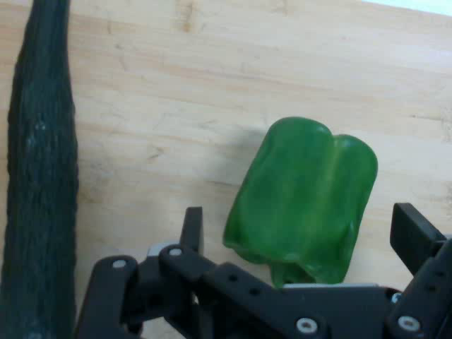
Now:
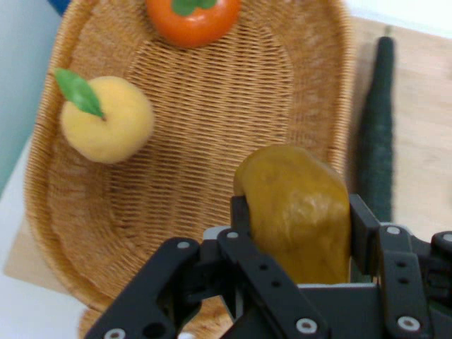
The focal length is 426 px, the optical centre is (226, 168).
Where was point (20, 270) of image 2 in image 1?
out of view
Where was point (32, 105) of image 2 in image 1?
out of view
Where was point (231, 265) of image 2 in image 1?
on the gripper
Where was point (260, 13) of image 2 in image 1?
out of view
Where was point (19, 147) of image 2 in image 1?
out of view
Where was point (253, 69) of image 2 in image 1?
out of view
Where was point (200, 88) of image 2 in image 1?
out of view
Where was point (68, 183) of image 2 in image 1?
out of view
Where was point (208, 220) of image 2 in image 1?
out of view
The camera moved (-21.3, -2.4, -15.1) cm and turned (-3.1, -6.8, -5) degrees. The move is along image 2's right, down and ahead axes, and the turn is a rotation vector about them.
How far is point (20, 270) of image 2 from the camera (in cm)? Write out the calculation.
Match in image 1: out of view, so can't triangulate
Estimated depth: about 43.6 cm
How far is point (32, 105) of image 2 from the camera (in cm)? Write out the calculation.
Match in image 1: out of view, so can't triangulate
Estimated depth: about 51.6 cm
